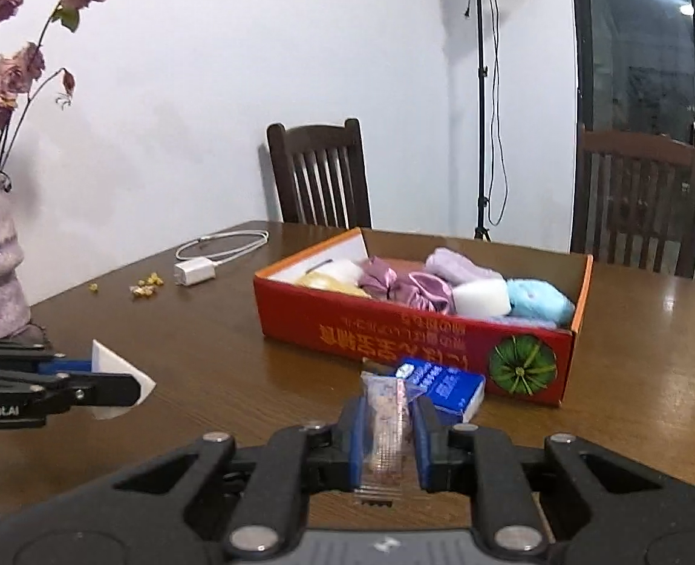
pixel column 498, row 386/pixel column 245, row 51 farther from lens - Pixel column 245, row 51.
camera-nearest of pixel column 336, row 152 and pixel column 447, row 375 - Pixel column 447, row 375.
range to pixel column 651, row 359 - 38.1 cm.
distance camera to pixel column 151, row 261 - 84.4 cm.
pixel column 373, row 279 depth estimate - 51.9 cm.
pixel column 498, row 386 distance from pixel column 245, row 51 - 99.0 cm.
